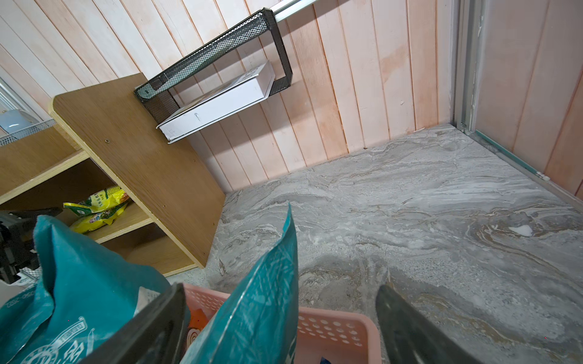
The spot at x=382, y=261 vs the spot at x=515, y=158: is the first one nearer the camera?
Yes

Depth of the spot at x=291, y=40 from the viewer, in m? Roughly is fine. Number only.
0.49

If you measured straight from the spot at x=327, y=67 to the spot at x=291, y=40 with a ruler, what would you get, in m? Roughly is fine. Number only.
0.11

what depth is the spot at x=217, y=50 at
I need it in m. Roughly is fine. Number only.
0.40

